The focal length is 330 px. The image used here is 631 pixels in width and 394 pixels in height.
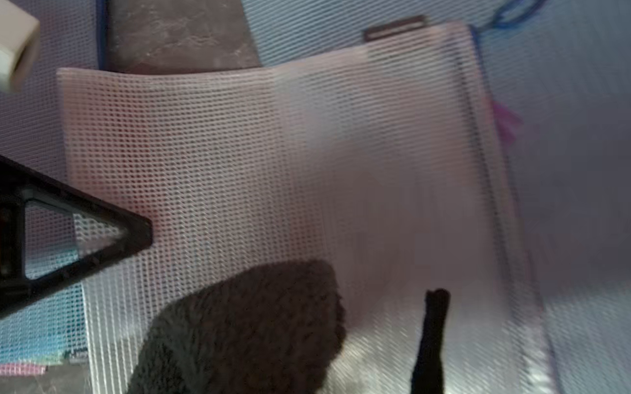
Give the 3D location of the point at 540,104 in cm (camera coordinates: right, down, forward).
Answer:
(12.0, -4.6, 21.2)

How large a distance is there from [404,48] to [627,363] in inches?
7.51

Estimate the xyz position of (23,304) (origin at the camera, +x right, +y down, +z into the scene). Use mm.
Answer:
(-123, 42, 116)

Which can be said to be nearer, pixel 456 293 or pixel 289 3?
pixel 456 293

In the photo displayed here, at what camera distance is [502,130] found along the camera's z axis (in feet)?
0.684

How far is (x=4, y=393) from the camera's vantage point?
170 millimetres

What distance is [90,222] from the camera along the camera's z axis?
0.513ft

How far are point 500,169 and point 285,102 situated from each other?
0.125m

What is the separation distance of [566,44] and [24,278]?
300 mm

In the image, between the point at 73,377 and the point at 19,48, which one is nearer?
the point at 19,48

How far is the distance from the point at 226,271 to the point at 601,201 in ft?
0.668

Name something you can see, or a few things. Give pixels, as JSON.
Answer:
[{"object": "dark fleecy cloth", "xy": [236, 342]}]

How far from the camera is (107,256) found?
14.8 cm

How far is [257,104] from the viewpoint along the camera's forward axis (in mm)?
207

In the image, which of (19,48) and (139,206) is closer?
(19,48)

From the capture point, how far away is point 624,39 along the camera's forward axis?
0.718 feet

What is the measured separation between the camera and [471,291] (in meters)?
0.192

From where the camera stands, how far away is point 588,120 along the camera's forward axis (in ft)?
0.692
